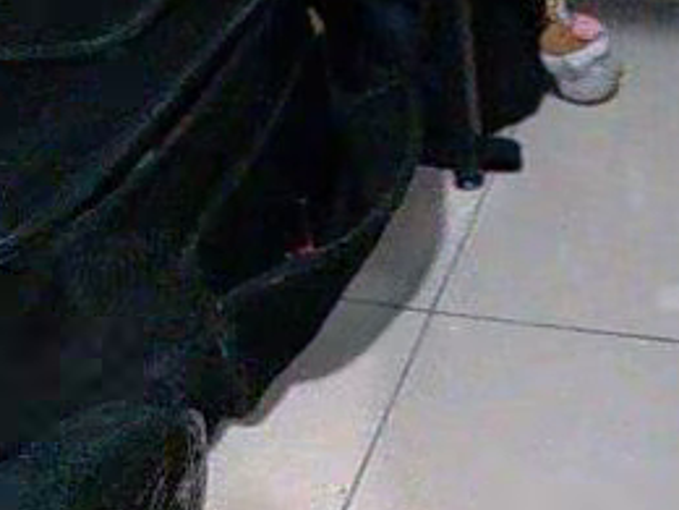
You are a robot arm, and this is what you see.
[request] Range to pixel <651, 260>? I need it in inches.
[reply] about 34.1 inches
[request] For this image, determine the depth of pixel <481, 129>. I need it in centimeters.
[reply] about 102.8 centimeters
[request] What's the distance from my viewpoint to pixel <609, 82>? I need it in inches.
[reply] about 41.6 inches
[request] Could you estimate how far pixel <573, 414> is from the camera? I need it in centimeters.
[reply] about 75.9 centimeters
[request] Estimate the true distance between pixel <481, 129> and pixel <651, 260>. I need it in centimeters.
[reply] about 23.8 centimeters
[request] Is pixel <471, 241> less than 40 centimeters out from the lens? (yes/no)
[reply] no
